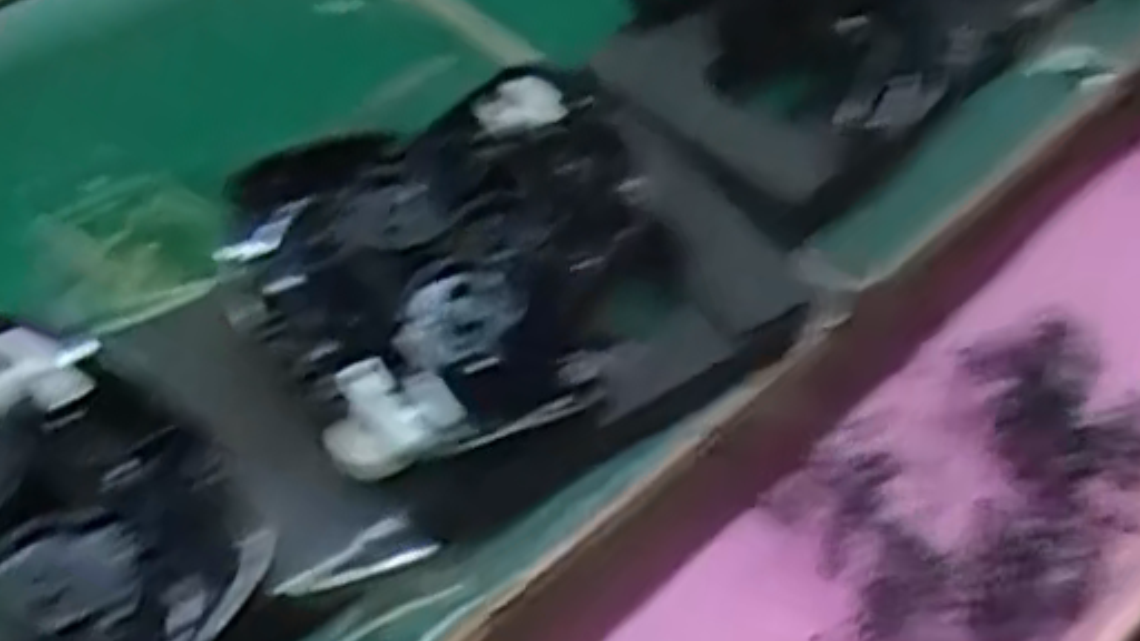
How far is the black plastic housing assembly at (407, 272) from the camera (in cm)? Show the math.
Edge pixels: (240, 317), (631, 174)
Actual span ≈ 15.3 cm
Span in the image = √((631 − 240)² + (317 − 174)²) = 416 px
Focal length ≈ 1350 px
Distance from the camera = focal length × actual span / span in the image = 1350 × 15.3 / 416 = 49.7 cm
